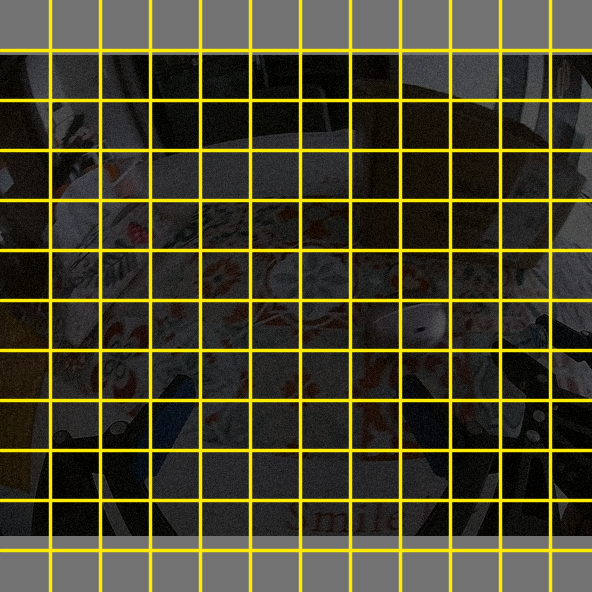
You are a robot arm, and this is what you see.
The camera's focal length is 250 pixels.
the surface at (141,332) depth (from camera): 20.9 cm.
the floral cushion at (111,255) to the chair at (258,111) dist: 51.1 cm.
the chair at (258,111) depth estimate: 48.7 cm.
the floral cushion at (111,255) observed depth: 21.5 cm.
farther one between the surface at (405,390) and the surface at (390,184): The surface at (390,184).
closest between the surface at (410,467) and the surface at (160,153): The surface at (410,467).
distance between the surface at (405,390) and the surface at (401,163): 15.0 cm.
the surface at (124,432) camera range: 5.9 cm.
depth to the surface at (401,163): 14.8 cm.
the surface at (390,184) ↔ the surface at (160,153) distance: 176.6 cm.
